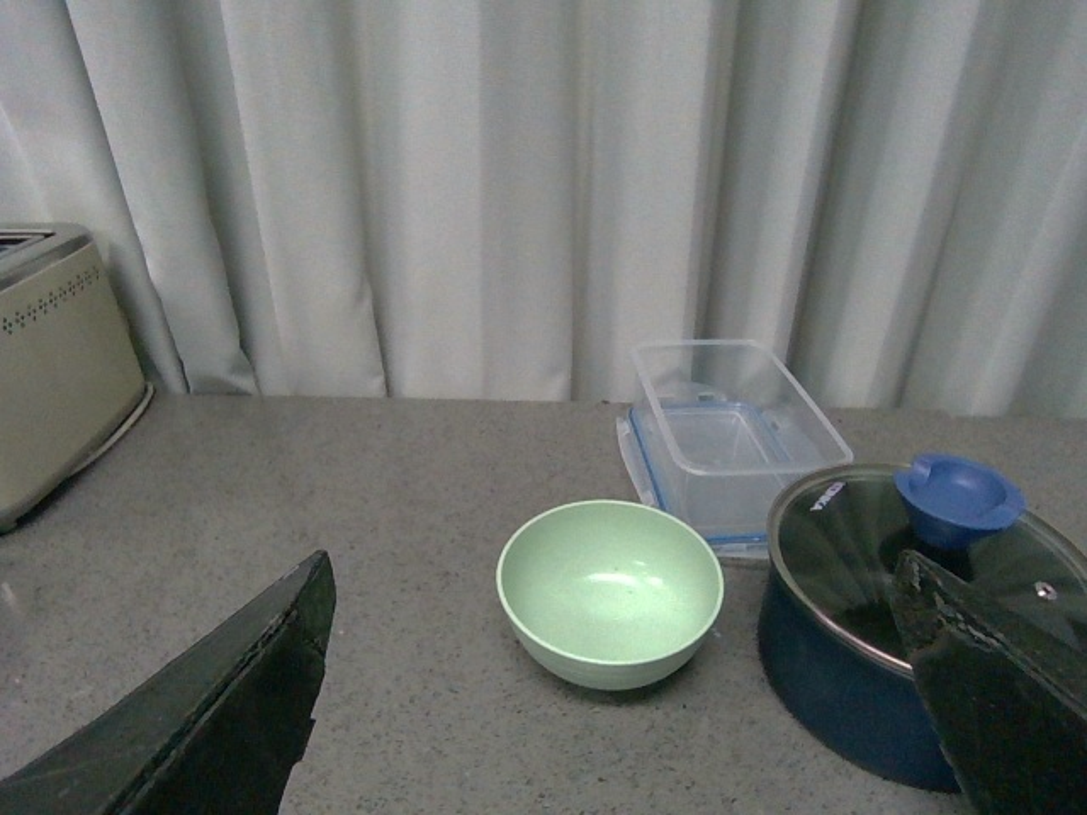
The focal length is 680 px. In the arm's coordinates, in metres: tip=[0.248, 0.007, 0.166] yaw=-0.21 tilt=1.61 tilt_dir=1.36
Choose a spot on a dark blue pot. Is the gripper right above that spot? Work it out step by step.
Dark blue pot: at (824, 688)
Going straight down, the gripper lands: below the picture
Error right in the picture ≈ 0.132 m
Error up in the picture ≈ 0.167 m
Picture right, in the arm's axes = (cos(yaw), sin(yaw)) = (cos(-0.21), sin(-0.21)) = (0.978, -0.208)
Picture up, in the arm's axes = (-sin(yaw), cos(yaw)) = (0.208, 0.978)
Move = error right × picture right + error up × picture up = 0.132 × (0.978, -0.208) + 0.167 × (0.208, 0.978) = (0.164, 0.136) m
Goal = tip + move = (0.248, 0.007) + (0.164, 0.136) = (0.412, 0.143) m
Distance to move = √(0.164² + 0.136²) = 0.213 m
Lined up (within 0.02 m)? 0.213 ≥ 0.02, so no
